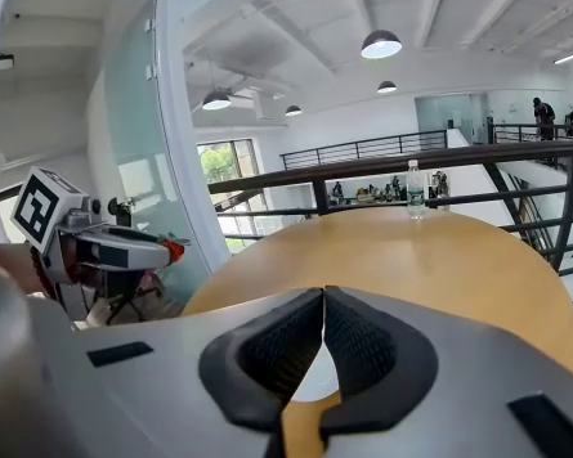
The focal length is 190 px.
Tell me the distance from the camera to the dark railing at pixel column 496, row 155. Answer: Roughly 476mm from the viewpoint.
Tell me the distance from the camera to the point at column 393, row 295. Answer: Roughly 397mm from the viewpoint.
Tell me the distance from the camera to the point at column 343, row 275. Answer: Roughly 512mm from the viewpoint.
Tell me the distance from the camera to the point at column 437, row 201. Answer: Roughly 701mm from the viewpoint.
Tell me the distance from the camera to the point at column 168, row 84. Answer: Roughly 907mm from the viewpoint.
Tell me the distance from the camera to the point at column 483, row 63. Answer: Roughly 2428mm from the viewpoint.
